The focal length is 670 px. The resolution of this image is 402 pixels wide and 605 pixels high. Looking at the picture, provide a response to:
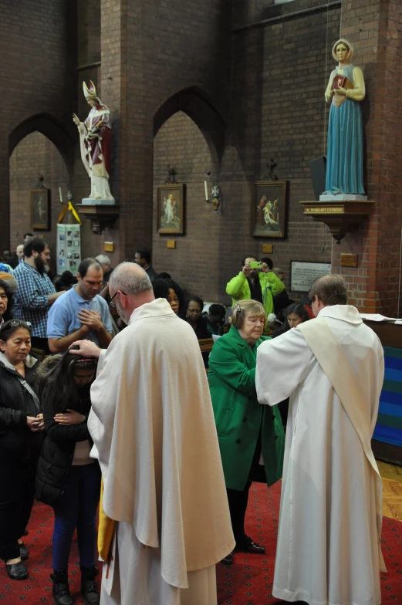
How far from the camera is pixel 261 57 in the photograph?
1201 cm

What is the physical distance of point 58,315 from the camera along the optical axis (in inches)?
193

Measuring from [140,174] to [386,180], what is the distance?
5.05 metres

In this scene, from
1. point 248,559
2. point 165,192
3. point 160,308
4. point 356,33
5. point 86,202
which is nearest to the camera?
point 160,308

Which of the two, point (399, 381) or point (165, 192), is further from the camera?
point (165, 192)

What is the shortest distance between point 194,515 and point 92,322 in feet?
6.52

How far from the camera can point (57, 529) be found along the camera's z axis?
3.54m

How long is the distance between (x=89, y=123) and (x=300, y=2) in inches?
164

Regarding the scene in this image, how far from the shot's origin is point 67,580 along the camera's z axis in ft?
12.0

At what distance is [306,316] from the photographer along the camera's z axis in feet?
19.0

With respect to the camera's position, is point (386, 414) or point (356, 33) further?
point (356, 33)

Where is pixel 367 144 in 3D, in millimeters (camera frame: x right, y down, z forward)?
(1836, -1738, 7406)

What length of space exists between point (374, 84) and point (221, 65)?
570 cm

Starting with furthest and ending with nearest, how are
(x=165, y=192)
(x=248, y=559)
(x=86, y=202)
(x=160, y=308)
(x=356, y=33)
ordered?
1. (x=165, y=192)
2. (x=86, y=202)
3. (x=356, y=33)
4. (x=248, y=559)
5. (x=160, y=308)

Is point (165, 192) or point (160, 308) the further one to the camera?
point (165, 192)

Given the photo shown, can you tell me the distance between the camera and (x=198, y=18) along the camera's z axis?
11961mm

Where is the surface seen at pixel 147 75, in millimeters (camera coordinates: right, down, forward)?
(-893, -3810, 11273)

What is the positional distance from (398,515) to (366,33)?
16.7ft

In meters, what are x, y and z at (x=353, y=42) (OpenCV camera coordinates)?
(1.69, -2.90, 7.48)

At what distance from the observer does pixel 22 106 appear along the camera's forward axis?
13852mm

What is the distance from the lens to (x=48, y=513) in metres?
4.94

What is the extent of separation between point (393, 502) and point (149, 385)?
3249mm

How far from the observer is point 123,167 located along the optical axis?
440 inches
